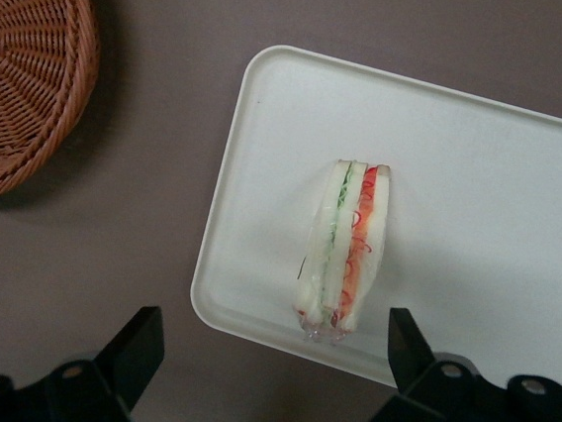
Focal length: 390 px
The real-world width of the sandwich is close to 5.9 centimetres.
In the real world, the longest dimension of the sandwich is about 14.4 centimetres.
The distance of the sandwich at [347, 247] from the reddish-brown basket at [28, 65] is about 33.0 centimetres.
